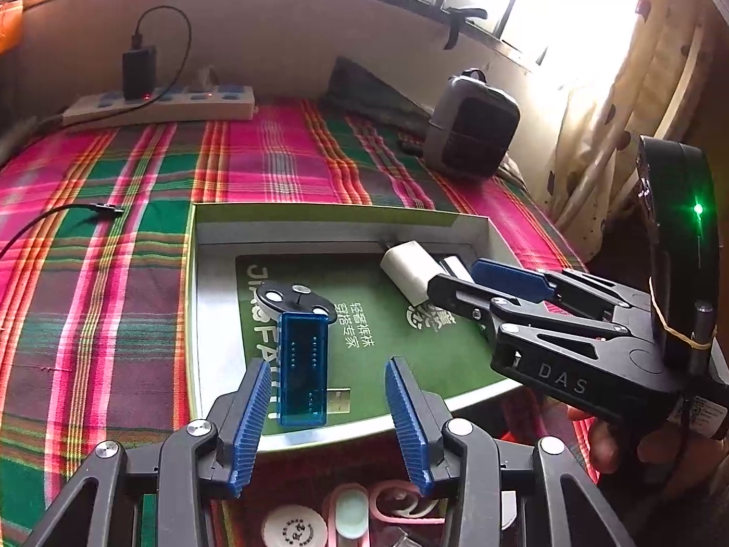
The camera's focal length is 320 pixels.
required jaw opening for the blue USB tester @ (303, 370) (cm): 2.2
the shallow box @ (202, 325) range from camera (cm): 17.0
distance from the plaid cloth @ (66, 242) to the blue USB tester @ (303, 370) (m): 0.198
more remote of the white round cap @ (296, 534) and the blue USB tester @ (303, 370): blue USB tester
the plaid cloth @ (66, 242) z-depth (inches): 7.1
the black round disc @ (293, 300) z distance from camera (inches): 6.8
